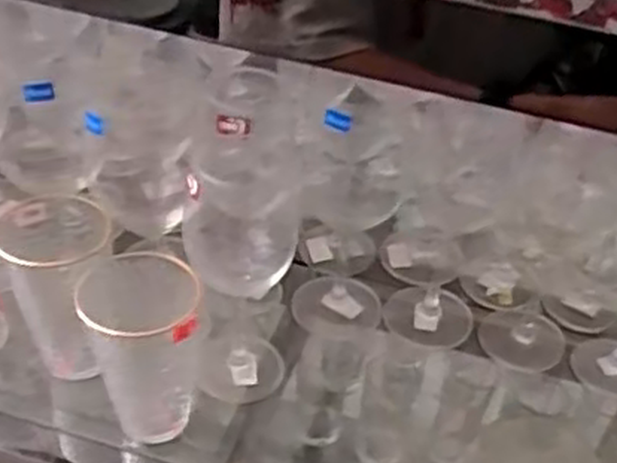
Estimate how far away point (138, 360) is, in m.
0.57
